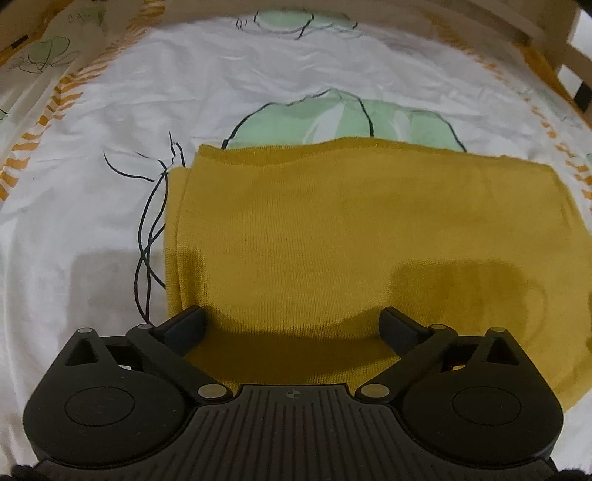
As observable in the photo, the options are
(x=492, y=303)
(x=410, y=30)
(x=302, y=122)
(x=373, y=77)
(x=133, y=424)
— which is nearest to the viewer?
(x=133, y=424)

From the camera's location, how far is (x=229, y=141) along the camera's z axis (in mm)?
212

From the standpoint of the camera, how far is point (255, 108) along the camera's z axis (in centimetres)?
23.0

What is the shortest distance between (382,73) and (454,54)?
11.59 inches

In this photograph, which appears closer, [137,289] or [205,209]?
[137,289]

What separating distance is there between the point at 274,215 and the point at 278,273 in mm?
40

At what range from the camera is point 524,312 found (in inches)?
5.23

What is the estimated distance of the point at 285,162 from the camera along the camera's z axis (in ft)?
0.636

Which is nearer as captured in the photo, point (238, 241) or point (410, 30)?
point (238, 241)

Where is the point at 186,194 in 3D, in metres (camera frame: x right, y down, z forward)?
(-0.069, -0.036, 0.172)

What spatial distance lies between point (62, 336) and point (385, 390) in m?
0.174

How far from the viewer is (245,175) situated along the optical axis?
186mm

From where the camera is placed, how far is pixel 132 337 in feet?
0.271

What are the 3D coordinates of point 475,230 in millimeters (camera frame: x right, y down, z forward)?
(130, -13, 164)

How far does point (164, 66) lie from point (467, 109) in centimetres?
40.9

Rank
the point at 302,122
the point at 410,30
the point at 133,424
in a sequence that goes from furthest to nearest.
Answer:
the point at 410,30, the point at 302,122, the point at 133,424

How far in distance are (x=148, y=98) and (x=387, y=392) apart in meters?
0.343

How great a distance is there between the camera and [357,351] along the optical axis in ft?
0.420

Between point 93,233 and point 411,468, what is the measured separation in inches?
8.27

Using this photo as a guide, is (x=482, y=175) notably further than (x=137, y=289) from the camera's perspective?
Yes

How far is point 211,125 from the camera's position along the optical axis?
0.736ft

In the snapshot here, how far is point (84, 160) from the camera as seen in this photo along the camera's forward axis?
19.5cm

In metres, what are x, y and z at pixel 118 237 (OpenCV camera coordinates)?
(-0.116, -0.007, 0.159)
